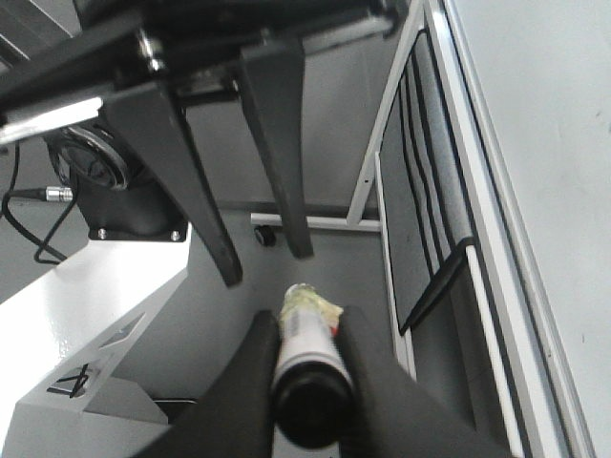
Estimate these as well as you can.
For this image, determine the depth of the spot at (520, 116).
around 42.6 cm
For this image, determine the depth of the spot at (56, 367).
around 45.9 cm
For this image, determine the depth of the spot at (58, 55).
around 14.0 cm
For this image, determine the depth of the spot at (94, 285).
around 46.1 cm
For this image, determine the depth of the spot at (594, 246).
around 31.9 cm
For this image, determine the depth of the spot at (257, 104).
around 14.8 cm
